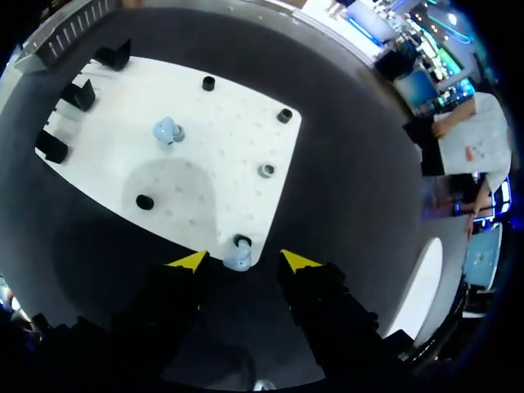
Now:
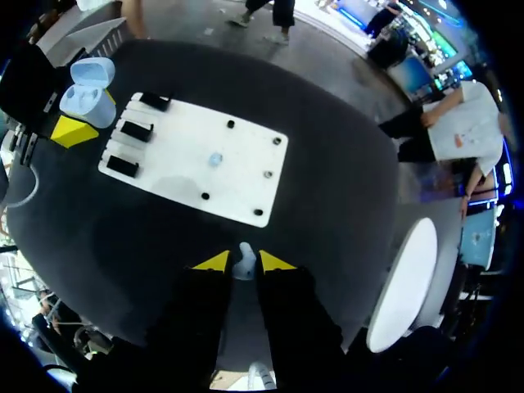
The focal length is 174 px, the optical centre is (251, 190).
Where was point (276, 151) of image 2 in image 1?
[283, 131]
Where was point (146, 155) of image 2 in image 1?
[82, 130]
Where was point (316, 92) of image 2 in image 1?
[334, 70]
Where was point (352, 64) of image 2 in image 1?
[358, 72]
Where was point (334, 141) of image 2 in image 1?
[361, 132]
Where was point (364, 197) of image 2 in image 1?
[393, 213]
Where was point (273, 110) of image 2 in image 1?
[279, 77]
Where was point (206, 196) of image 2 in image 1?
[150, 202]
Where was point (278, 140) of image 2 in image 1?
[287, 114]
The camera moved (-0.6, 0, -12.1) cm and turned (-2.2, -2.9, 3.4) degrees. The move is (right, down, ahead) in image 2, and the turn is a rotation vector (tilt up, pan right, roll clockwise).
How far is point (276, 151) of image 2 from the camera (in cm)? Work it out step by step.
Match in image 1: (283, 131)
Lens distortion: small
Without the rotation = (283, 131) rotated by (2.2, 2.9, -3.4) degrees = (289, 121)
Disparity in y = 121 - 151 = -30 px
Pixels from centre = 121 - 190 = -69 px
Depth = (focal length × move down - pixels from centre × move ahead) / disparity = (174 × 0 - (-69) × (-12.1)) / (-30) = (0 - 834.9) / (-30) = -834.9 / (-30) = 27.8 cm
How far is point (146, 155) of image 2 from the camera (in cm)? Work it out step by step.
Match in image 1: (82, 130)
Lens distortion: too large to triangulate
Depth ≈ 23.0 cm
